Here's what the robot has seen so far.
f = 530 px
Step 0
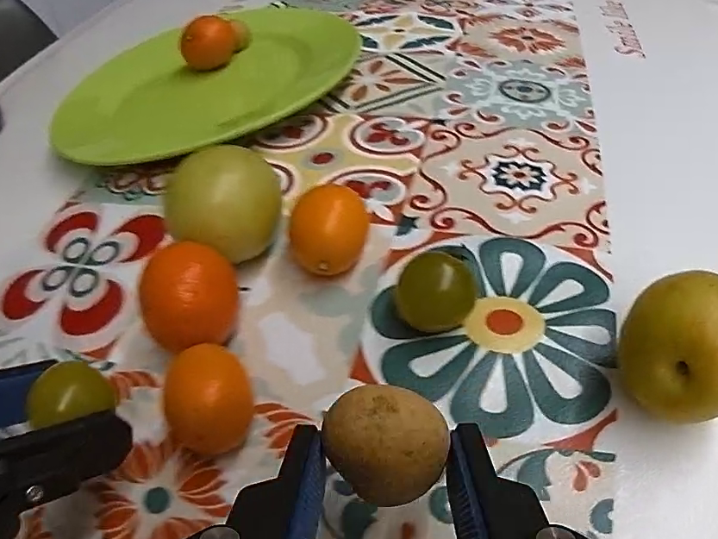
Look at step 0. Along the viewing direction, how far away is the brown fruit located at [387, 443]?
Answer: Its depth is about 10.4 cm.
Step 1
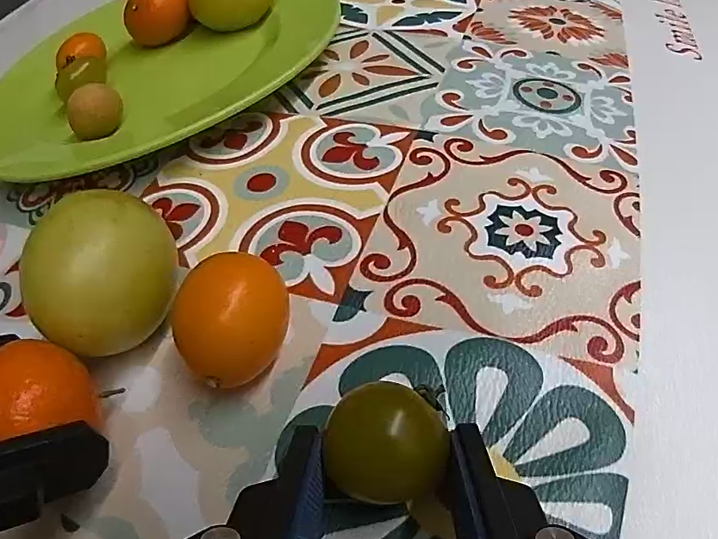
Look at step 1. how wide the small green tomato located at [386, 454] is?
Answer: 2.7 cm or so.
